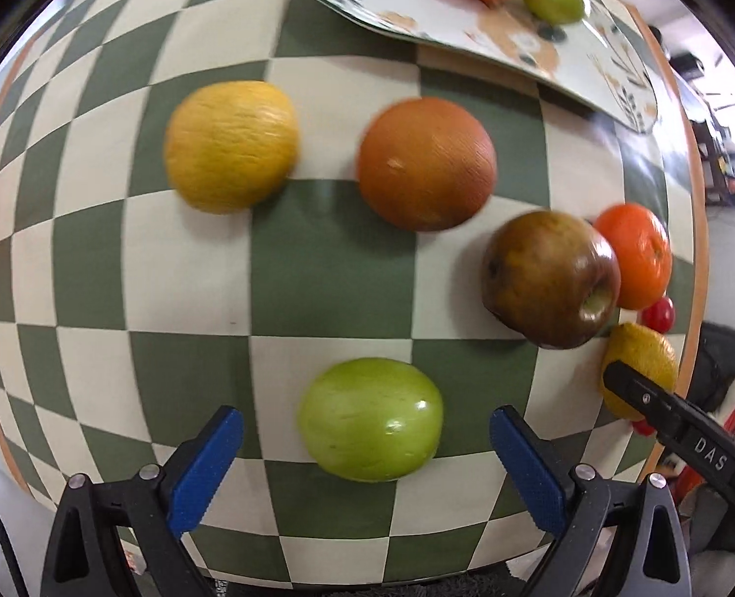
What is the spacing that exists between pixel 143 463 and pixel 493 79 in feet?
1.059

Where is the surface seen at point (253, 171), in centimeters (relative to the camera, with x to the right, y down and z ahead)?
(-4.0, -4.6, 9.5)

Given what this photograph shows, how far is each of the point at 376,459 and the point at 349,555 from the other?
13.6 cm

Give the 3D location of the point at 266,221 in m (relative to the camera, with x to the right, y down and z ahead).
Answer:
(-0.046, -0.035, 0.129)

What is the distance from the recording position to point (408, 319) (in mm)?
140

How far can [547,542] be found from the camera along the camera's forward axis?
182 mm

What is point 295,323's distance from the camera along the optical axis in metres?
0.136

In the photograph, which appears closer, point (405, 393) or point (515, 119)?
point (405, 393)

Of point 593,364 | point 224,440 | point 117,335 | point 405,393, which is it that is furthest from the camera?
point 593,364

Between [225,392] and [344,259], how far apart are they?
90 millimetres

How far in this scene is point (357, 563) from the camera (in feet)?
0.524

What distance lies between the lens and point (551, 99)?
13.3 centimetres

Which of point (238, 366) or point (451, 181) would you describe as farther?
point (238, 366)

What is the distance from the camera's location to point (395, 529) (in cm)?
15.7

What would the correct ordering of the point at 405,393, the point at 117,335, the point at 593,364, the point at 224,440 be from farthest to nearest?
1. the point at 593,364
2. the point at 117,335
3. the point at 405,393
4. the point at 224,440

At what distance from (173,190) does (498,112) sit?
176 mm

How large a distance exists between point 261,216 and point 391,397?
9.6 cm

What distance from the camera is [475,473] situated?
0.514 feet

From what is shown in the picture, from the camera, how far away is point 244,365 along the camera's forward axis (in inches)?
5.35

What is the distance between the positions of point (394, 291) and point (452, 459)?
0.105 m

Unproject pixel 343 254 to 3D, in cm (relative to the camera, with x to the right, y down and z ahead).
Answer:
(-1.1, -2.0, 13.4)

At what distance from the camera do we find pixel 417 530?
0.159 meters

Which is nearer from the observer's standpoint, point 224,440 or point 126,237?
point 224,440
